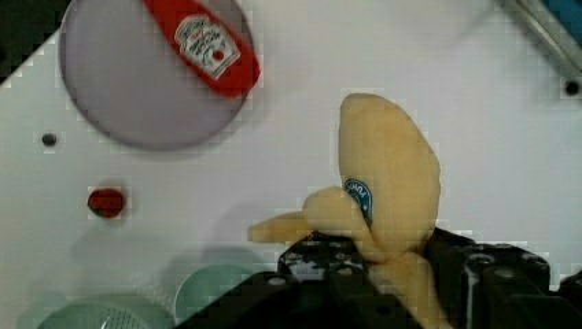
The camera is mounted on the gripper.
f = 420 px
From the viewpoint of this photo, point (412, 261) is fifteen centimetres away.
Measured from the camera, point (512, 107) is fifty-six centimetres away.
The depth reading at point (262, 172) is fifty-six centimetres.
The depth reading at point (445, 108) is fifty-six centimetres.
